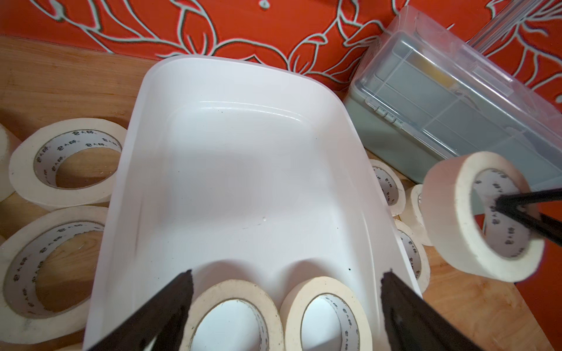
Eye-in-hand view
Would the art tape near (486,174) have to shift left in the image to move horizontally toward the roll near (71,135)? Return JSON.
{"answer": "yes"}

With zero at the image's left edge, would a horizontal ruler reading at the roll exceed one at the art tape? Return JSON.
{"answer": "no"}

